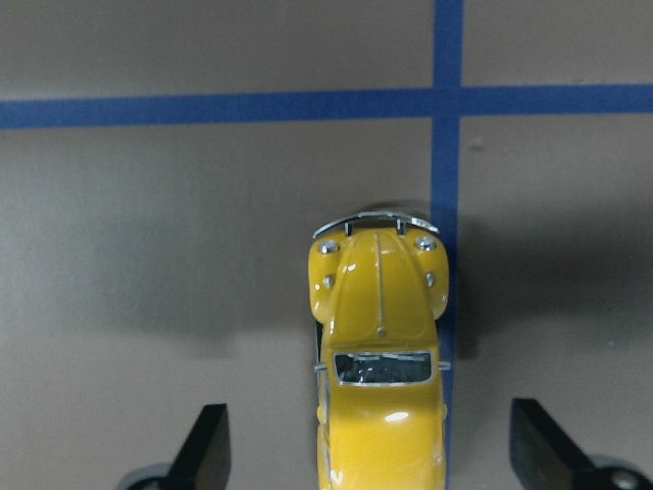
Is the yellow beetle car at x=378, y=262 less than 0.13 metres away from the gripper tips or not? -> yep
